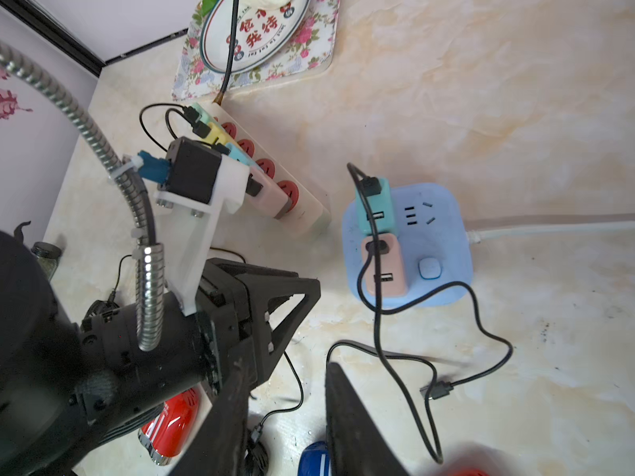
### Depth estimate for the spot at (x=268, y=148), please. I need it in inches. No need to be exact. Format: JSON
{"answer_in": 14}

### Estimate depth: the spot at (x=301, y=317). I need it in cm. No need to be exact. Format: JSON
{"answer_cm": 21}

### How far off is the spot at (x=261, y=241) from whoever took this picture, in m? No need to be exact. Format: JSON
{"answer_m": 0.32}

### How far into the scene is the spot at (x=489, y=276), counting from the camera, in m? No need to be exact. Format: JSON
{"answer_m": 0.24}

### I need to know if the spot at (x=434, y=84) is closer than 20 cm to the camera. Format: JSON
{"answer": false}

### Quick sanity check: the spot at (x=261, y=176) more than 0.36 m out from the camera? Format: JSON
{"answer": false}

